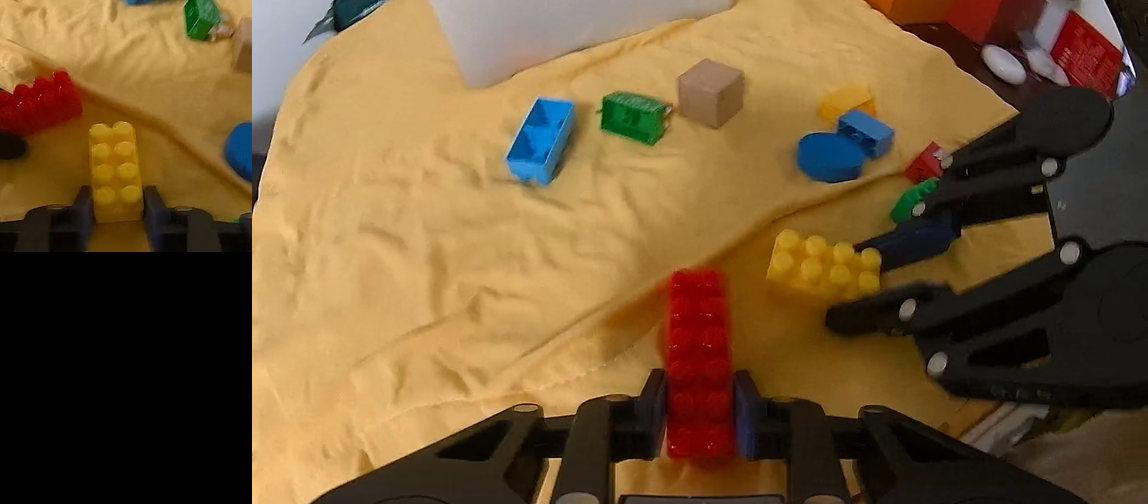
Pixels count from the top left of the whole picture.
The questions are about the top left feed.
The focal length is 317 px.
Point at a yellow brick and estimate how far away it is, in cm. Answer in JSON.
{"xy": [116, 171], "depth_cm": 13.9}
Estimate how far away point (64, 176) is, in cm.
17.2
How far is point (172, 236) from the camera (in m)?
0.095
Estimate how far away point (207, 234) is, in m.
0.081
